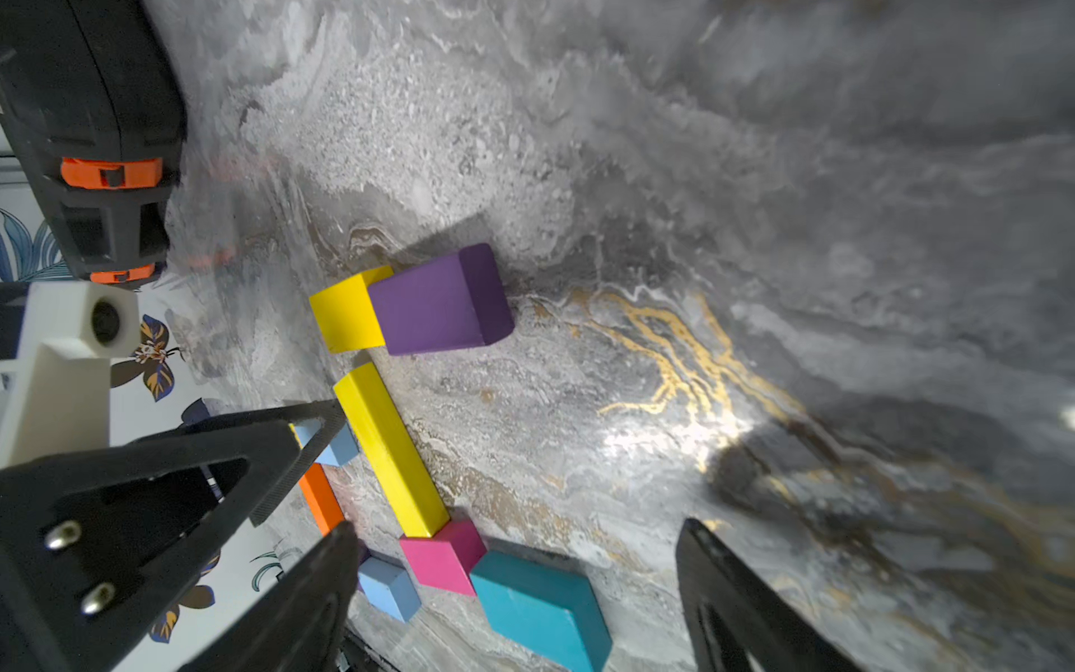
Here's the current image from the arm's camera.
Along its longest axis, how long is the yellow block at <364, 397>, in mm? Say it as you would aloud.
Eighty-eight millimetres
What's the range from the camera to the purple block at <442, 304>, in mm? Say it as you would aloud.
One hundred twenty-eight millimetres
